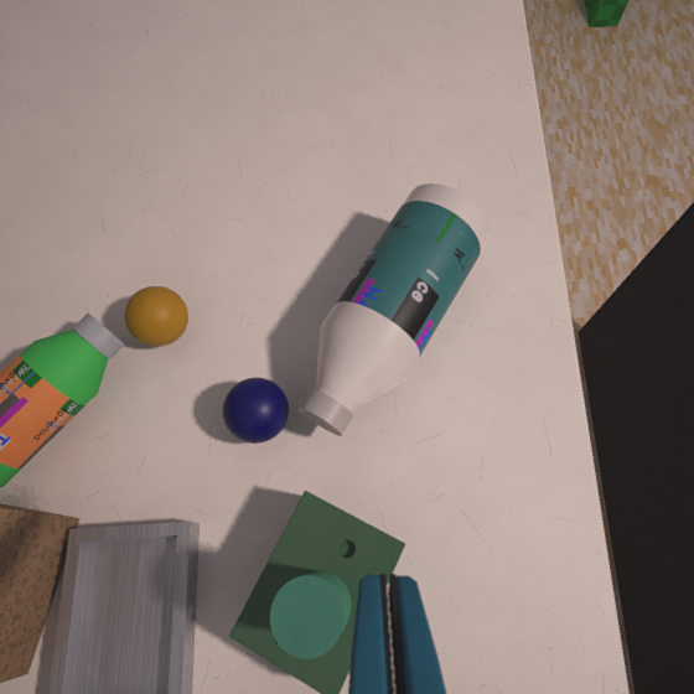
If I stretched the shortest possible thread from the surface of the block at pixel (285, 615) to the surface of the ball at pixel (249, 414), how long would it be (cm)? 4.0
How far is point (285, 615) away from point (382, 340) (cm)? 14.4
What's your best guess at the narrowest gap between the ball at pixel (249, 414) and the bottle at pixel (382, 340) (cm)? 0.9
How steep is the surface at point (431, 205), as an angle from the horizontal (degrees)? 13
